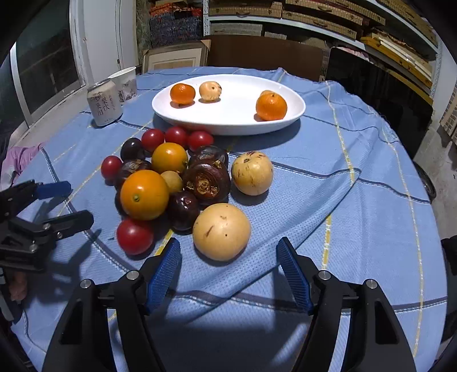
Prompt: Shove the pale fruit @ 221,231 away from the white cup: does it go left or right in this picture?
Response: right

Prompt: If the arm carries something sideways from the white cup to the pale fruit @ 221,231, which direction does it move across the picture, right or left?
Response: right

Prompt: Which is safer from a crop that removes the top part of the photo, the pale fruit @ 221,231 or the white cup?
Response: the pale fruit

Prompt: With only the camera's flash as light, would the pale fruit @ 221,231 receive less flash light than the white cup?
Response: no

